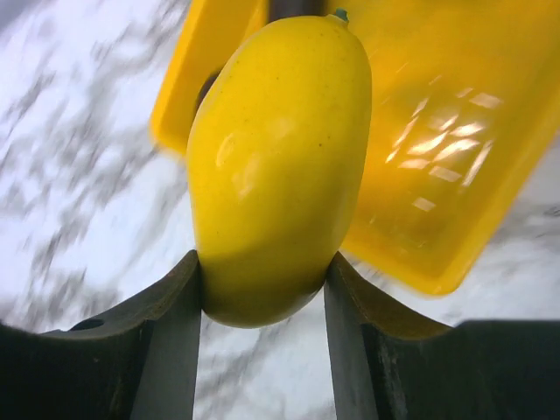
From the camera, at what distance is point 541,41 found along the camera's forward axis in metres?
0.225

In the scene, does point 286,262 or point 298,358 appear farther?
point 298,358

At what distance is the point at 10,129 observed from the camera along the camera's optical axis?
40.5 cm

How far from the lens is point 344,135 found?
102 mm

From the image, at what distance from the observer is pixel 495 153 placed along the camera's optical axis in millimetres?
225

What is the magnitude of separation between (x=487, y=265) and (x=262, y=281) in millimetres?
211

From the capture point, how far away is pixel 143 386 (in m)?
0.067

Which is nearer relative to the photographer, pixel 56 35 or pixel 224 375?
pixel 224 375

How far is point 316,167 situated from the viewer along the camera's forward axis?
101 millimetres

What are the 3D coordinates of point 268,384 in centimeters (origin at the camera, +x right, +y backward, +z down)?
(-1.3, -32.4, 16.4)

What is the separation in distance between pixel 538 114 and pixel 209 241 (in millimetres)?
196

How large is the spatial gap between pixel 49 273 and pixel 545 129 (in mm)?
491

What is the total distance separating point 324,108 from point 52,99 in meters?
0.400

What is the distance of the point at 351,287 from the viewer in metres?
0.096

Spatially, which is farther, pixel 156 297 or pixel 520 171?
pixel 520 171

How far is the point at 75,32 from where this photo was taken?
1.176ft

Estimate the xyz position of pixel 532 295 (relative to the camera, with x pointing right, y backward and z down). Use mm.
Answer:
(181, -245, 60)
